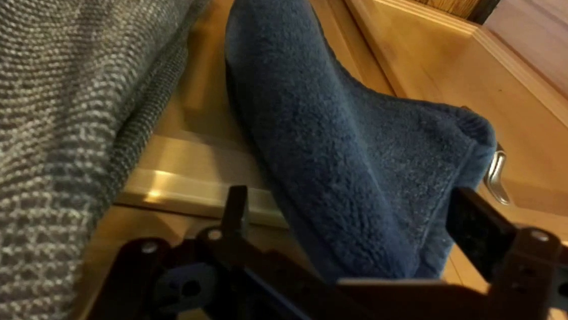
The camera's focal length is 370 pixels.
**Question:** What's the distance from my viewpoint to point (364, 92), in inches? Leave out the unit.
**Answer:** 11.0

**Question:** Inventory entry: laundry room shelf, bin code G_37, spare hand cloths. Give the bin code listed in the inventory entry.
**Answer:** The bin code is G_37.

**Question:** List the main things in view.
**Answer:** Two cloths, wooden cabinet doors, a metal handle, black gripper fingers

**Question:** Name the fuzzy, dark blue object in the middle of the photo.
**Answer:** A towel or cloth

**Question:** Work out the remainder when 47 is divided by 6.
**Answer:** The remainder is 5.

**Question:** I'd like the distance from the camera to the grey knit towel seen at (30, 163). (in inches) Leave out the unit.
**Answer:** 4.0

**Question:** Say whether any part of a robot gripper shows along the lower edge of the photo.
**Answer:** Yes, black gripper parts show along the lower edge.

